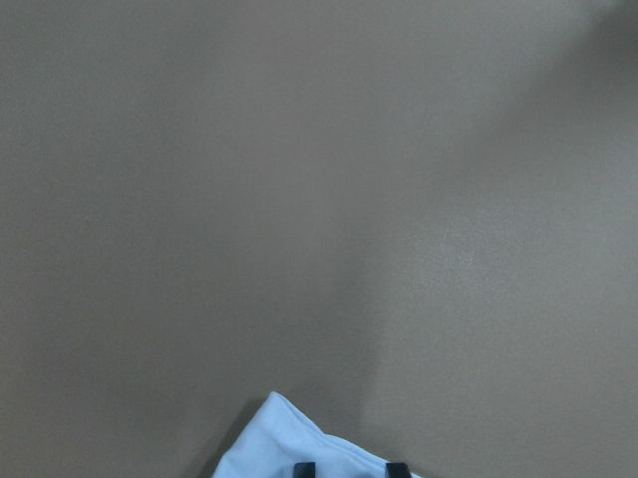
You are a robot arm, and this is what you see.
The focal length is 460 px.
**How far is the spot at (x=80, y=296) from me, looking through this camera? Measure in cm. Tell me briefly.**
The camera is 17.5 centimeters from the spot at (x=80, y=296).

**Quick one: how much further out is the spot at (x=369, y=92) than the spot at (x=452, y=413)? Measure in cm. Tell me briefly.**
Close to 3.3 centimeters.

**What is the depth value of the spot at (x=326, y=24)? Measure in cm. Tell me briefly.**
Maybe 23.2 centimeters.

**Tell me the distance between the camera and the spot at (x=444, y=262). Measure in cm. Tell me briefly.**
The camera is 21.1 centimeters from the spot at (x=444, y=262).

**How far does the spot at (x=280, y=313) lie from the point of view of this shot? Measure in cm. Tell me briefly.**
That's 18.9 centimeters.

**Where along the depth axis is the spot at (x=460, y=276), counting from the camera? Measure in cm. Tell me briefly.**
The depth is 21.0 centimeters.

